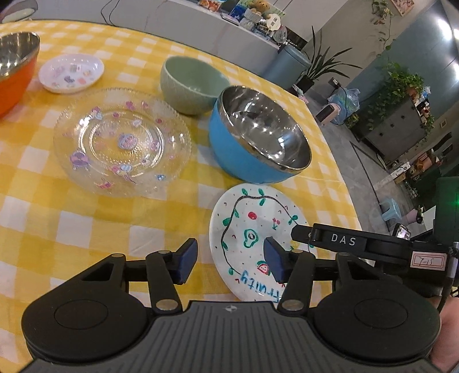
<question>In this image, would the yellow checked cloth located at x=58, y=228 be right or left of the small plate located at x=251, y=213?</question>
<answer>Left</answer>
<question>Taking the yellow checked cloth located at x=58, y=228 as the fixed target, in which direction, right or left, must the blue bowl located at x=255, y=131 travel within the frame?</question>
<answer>Left</answer>
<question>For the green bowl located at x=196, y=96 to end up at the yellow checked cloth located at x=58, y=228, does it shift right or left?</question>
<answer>Left</answer>
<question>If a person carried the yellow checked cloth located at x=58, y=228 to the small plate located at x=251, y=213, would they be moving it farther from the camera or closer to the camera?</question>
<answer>Farther</answer>
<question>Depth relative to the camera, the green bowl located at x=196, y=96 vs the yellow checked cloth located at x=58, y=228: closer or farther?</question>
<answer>Farther</answer>
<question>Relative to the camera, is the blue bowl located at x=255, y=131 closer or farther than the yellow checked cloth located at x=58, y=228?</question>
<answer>Farther</answer>
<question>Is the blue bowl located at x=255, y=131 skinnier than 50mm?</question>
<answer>No</answer>
